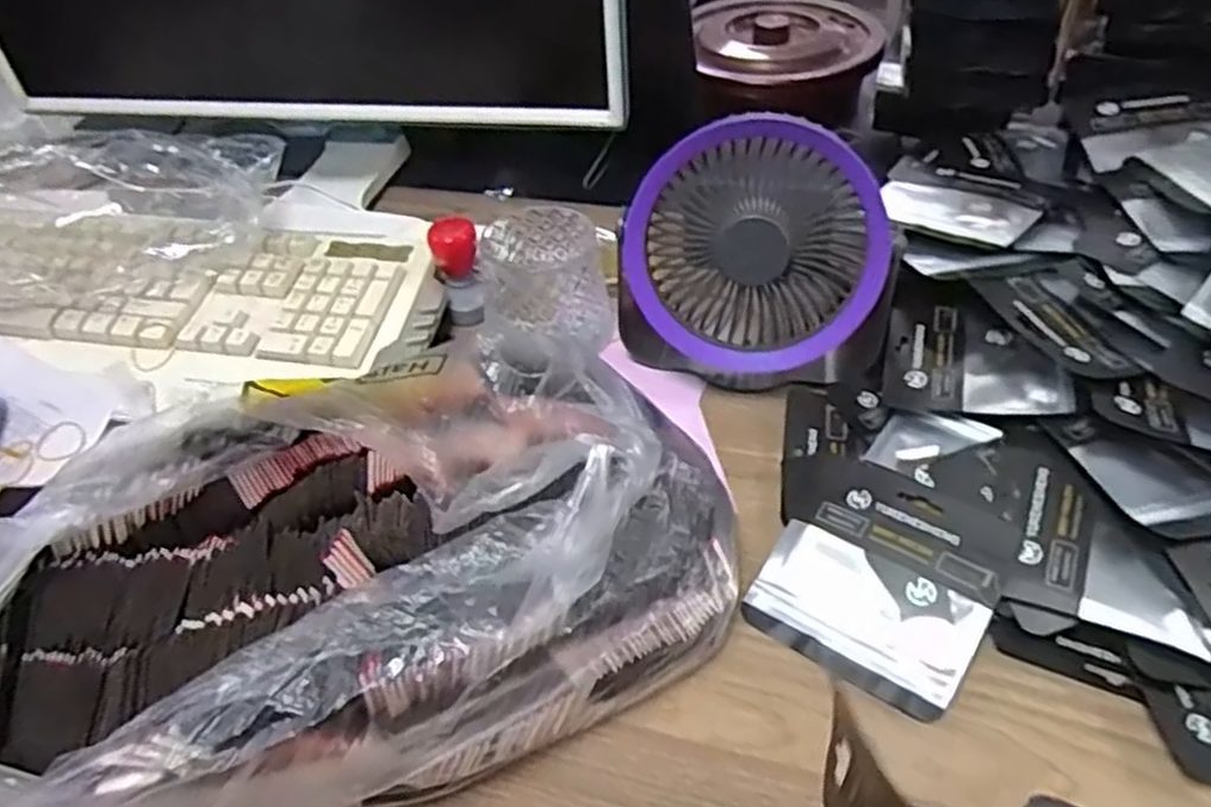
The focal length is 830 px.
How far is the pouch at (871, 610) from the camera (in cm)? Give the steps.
Edge pixels: (774, 545), (976, 655)
True size ≈ 11.7 cm
Size in the image = sqrt((976 - 774)^2 + (655 - 545)^2) = 230 px
Distance = focal length * true size / size in the image = 830 * 11.7 / 230 = 42.2 cm
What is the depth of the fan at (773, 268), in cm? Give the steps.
Edge pixels: (618, 254), (896, 256)
True size ≈ 16.6 cm
Size in the image = sqrt((896 - 618)^2 + (256 - 254)^2) = 278 px
Distance = focal length * true size / size in the image = 830 * 16.6 / 278 = 49.6 cm
